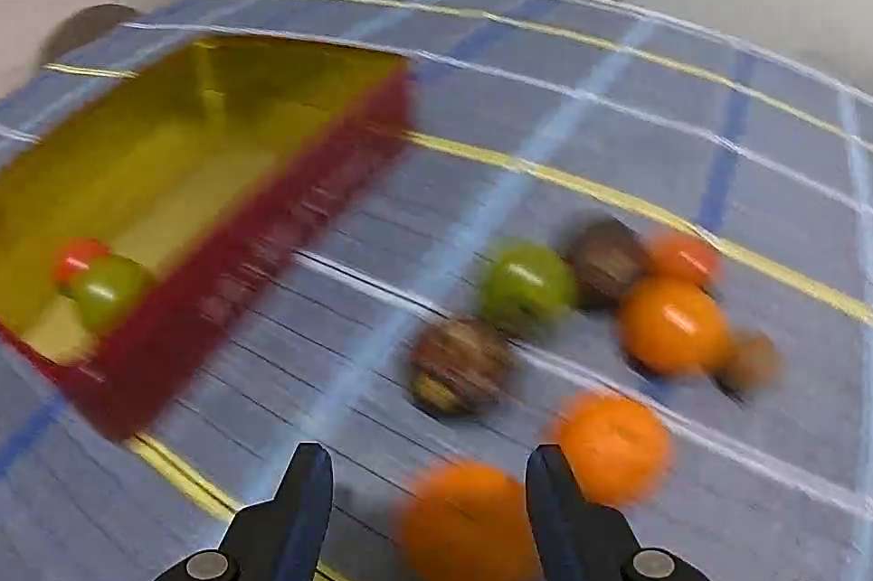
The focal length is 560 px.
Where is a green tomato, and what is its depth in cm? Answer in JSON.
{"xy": [528, 286], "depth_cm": 19.4}
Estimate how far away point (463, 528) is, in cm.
13.7
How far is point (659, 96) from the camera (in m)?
0.351
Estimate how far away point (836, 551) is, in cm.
14.6
